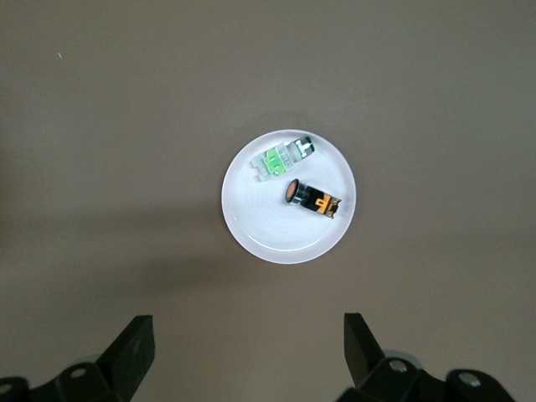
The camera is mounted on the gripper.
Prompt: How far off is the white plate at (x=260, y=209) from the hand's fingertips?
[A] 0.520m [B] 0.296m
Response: B

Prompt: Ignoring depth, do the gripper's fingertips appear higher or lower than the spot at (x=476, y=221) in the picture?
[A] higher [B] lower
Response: B

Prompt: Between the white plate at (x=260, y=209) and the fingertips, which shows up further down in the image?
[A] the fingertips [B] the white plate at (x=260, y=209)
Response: A

